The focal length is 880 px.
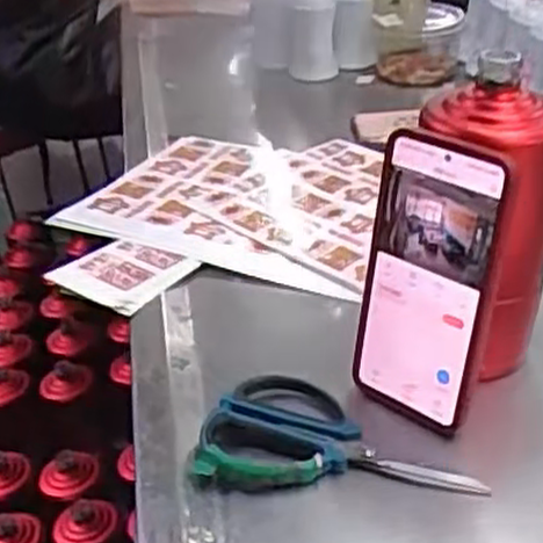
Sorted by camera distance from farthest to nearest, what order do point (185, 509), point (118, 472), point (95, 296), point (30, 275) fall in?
point (30, 275)
point (118, 472)
point (95, 296)
point (185, 509)

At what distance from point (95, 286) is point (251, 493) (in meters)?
0.234

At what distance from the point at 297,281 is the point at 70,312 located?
824mm

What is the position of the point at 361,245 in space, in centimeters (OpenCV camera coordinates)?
(7.3, -2.1, 71.7)

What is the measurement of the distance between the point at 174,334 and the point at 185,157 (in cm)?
28.2

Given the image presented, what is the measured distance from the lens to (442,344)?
506 millimetres

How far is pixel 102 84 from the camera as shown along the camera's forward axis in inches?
55.46

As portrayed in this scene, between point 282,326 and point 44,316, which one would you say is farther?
point 44,316

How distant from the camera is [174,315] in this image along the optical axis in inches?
25.08

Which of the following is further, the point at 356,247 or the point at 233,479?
the point at 356,247

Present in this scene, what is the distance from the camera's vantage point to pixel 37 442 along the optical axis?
4.005 feet

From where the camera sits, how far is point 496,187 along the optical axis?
45.7 centimetres

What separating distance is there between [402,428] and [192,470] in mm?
133

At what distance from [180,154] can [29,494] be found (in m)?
0.517

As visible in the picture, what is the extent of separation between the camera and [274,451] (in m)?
0.505

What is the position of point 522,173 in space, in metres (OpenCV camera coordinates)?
(0.135, -0.053, 0.474)

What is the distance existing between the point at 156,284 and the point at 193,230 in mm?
93

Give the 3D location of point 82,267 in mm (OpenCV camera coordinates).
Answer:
(-142, -3, 675)

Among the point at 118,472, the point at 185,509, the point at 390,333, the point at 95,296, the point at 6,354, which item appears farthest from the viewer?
the point at 6,354

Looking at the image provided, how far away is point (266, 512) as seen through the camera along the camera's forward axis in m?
0.478

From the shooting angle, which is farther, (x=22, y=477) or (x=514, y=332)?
(x=22, y=477)

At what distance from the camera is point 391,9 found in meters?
1.181

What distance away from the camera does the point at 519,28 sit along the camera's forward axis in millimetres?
1042
